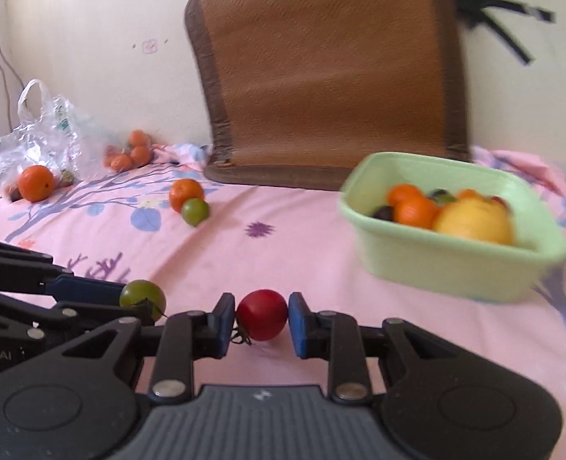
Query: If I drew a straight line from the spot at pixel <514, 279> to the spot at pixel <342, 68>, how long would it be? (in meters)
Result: 0.330 m
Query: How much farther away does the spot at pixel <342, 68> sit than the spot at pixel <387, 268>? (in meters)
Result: 0.161 m
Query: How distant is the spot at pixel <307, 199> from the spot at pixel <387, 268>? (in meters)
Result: 0.157 m
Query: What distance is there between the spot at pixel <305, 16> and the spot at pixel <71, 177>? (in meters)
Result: 0.473 m
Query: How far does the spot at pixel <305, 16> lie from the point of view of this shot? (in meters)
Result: 0.345 m
